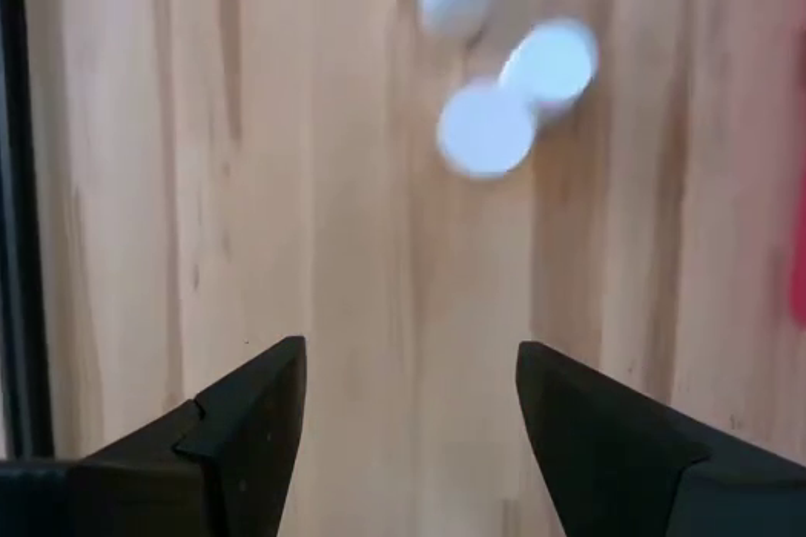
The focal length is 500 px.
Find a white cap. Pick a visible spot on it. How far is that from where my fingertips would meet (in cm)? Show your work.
Where the fingertips would meet: pixel (421, 367), depth ≈ 11.0 cm
White cap: pixel (485, 128), depth ≈ 23.3 cm
Ahead = object depth − fingertip depth = 23.3 − 11.0 = 12.3 cm
Right of the fingertips ≈ 4.2 cm
Down from the fingertips ≈ -9.1 cm
Straight-line distance = √(ahead² + right² + down²) = √(12.3² + 4.2² + (-9.1)²) = 15.9 cm
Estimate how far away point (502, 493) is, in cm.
31.7
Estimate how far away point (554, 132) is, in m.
0.29
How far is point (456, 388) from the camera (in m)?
0.31
